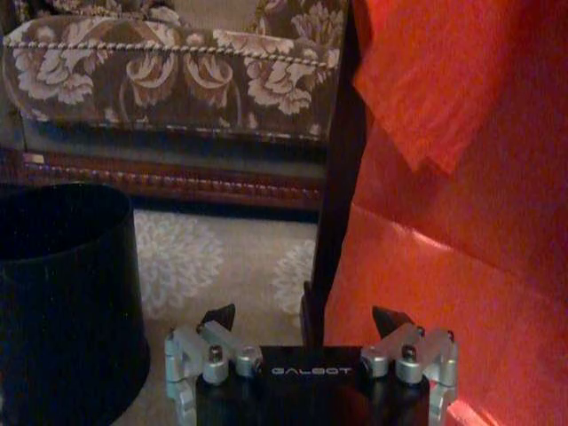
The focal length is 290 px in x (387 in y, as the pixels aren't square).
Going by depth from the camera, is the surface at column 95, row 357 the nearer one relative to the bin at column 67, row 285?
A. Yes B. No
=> B
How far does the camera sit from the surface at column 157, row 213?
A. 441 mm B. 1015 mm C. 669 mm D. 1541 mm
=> B
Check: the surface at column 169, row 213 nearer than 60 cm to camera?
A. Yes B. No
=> B
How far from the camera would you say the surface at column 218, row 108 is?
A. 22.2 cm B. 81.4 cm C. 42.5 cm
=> B
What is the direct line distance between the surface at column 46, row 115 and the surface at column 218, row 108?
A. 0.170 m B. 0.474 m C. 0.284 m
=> B
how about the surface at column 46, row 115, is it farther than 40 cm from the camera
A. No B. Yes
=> B
